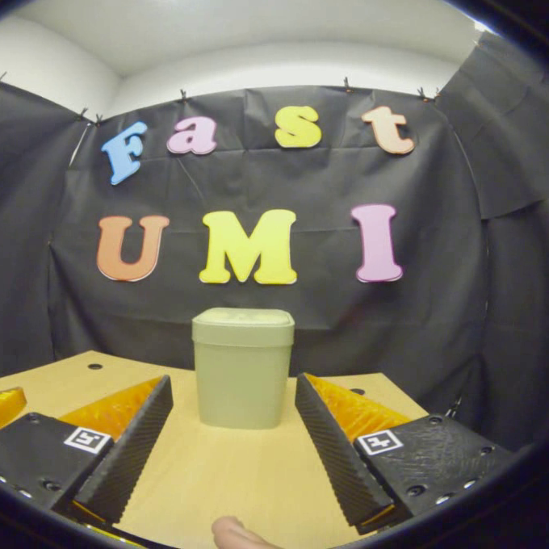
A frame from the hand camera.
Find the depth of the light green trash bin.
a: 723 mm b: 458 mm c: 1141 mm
b
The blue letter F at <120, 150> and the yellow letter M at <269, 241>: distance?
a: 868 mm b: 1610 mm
a
